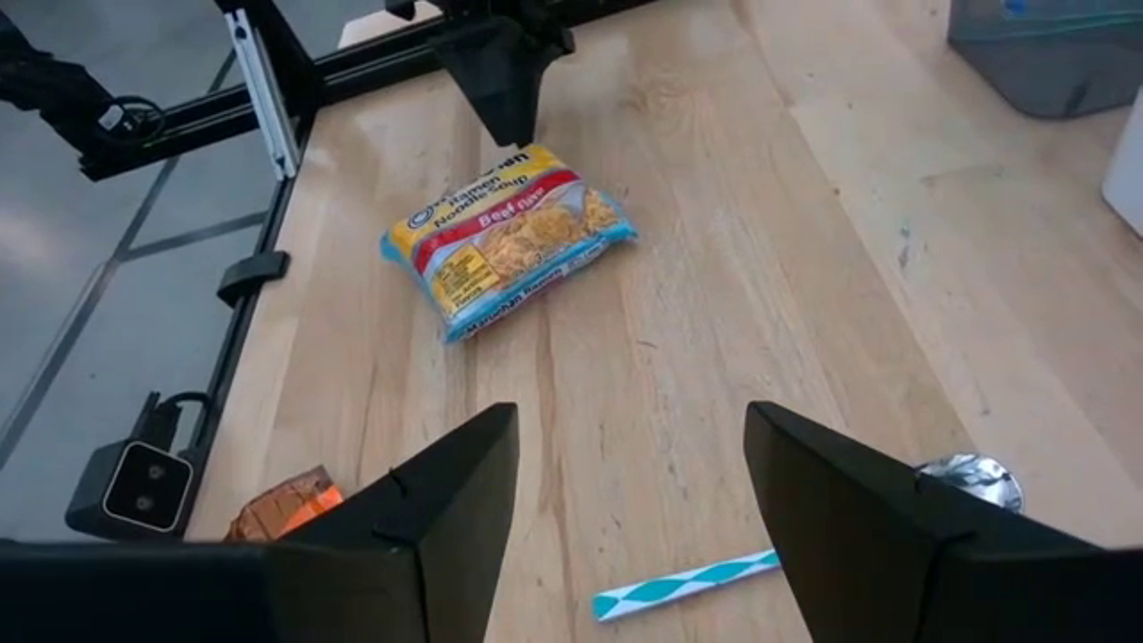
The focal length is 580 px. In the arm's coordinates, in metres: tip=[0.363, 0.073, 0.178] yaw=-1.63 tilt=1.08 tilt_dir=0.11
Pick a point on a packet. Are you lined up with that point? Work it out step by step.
Packet: at (509, 236)
Spot straight below the gripper: (728, 627)
Gap right in the picture ≈ -0.090 m
Gap up in the picture ≈ 0.210 m
Picture right, in the arm's axes = (cos(yaw), sin(yaw)) = (cos(-1.63), sin(-1.63)) = (-0.059, -0.998)
Picture up, in the arm's axes = (-sin(yaw), cos(yaw)) = (0.998, -0.059)
Move = gap right × picture right + gap up × picture up = -0.090 × (-0.059, -0.998) + 0.210 × (0.998, -0.059) = (0.215, 0.077) m
Goal = tip + move = (0.363, 0.073) + (0.215, 0.077) = (0.578, 0.150) m
Distance to move = √(0.215² + 0.077²) = 0.228 m
Lined up (within 0.02 m)? 0.228 ≥ 0.02, so no
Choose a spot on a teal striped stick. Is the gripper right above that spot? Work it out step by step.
Teal striped stick: at (688, 586)
Spot straight below the gripper: (728, 627)
Gap right in the picture ≈ -0.013 m
Gap up in the picture ≈ 0.015 m
Picture right, in the arm's axes = (cos(yaw), sin(yaw)) = (cos(-1.63), sin(-1.63)) = (-0.059, -0.998)
Picture up, in the arm's axes = (-sin(yaw), cos(yaw)) = (0.998, -0.059)
Move = gap right × picture right + gap up × picture up = -0.013 × (-0.059, -0.998) + 0.015 × (0.998, -0.059) = (0.016, 0.012) m
Goal = tip + move = (0.363, 0.073) + (0.016, 0.012) = (0.379, 0.085) m
Distance to move = √(0.016² + 0.012²) = 0.02000 m
Lined up (within 0.02 m)? 0.02000 ≥ 0.02, so no
